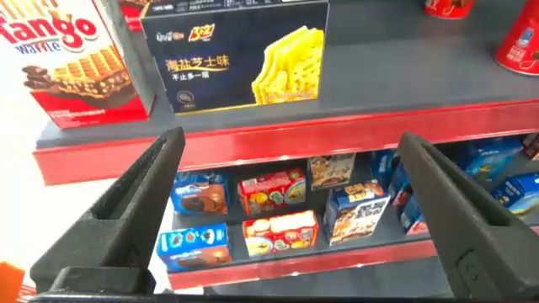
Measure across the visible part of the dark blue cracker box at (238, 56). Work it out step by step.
Physical span ≈ 15.1 cm
Endpoints: (153, 56), (322, 56)
Span in pixels = 322 - 153 = 169 px
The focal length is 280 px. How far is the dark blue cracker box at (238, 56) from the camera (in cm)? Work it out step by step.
Distance = focal length × physical span / span in pixels = 280 × 15.1 / 169 = 25.0 cm
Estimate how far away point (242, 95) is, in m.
0.274
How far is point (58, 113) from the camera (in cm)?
25.7
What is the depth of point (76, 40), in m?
0.214
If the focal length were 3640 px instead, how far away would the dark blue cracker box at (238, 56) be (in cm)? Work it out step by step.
Distance = focal length × physical span / span in pixels = 3640 × 15.1 / 169 = 325.2 cm
